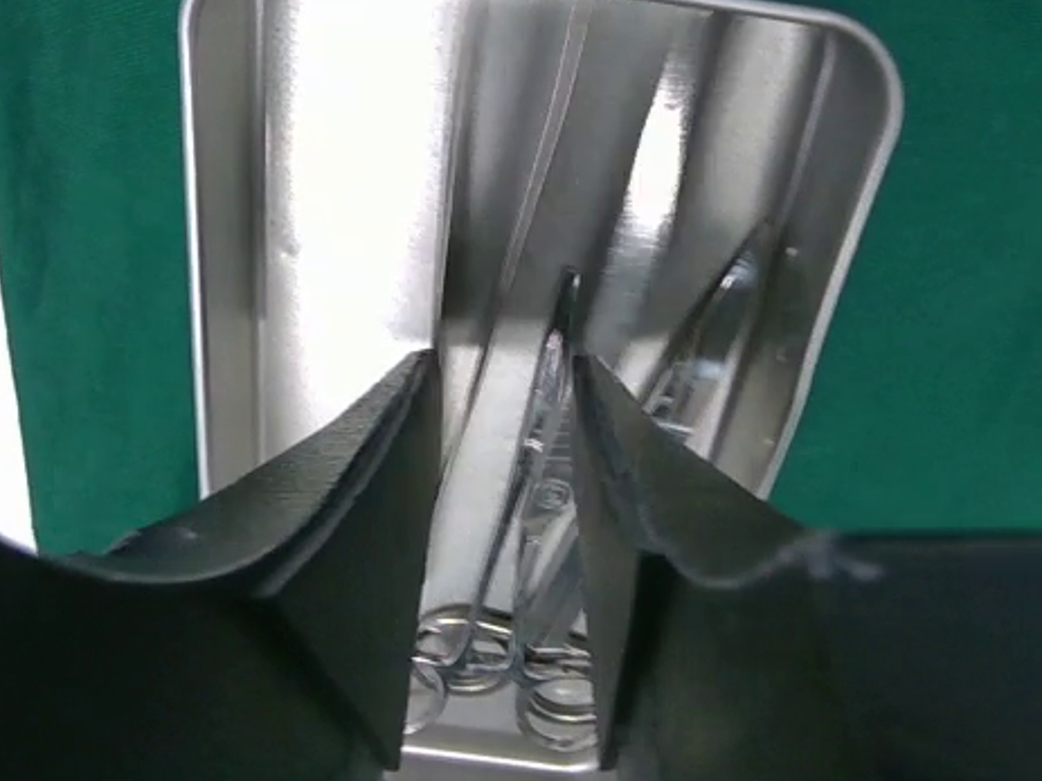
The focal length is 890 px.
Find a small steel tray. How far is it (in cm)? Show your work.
Position in the image: (448, 111)
Edge pixels: (189, 228), (826, 321)
Apparent span = sqrt((826 - 189)^2 + (321 - 228)^2) = 644 px
Physical span: about 9.5 cm
Distance from the camera = focal length * physical span / apparent span = 890 * 9.5 / 644 = 13.1 cm
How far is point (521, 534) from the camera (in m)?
0.184
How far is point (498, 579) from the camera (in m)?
0.191
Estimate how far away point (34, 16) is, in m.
0.132
